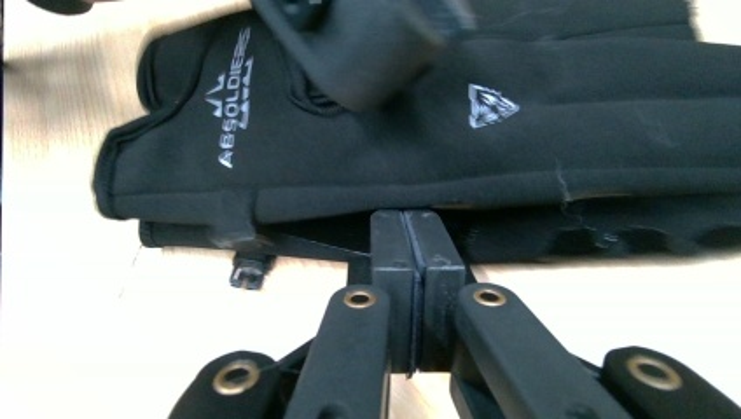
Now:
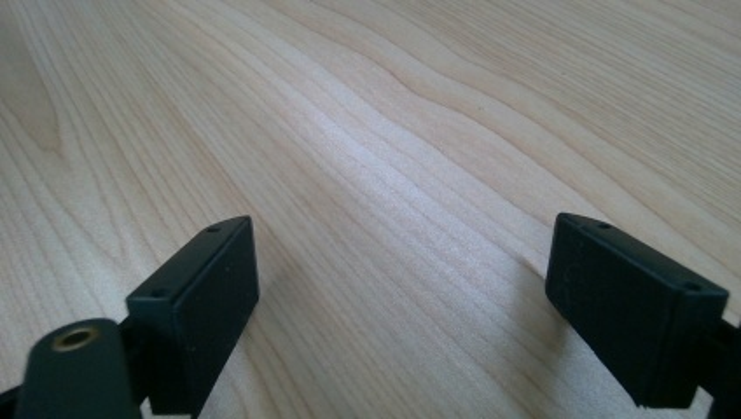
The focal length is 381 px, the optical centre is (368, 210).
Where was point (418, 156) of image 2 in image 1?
out of view
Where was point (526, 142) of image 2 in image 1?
out of view
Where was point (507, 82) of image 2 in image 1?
out of view
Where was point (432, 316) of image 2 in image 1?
out of view
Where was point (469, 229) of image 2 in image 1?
out of view
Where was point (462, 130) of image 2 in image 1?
out of view
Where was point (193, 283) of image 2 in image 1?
on the gripper
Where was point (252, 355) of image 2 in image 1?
out of view
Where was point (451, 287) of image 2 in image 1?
out of view
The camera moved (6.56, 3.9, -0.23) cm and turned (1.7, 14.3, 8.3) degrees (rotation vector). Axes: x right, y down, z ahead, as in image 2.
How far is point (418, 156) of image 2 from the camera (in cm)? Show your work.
In image 1: out of view, so can't triangulate
Depth by eye ~ 12.4 cm
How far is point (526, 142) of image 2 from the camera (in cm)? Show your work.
In image 1: out of view, so can't triangulate
Depth by eye ~ 12.8 cm
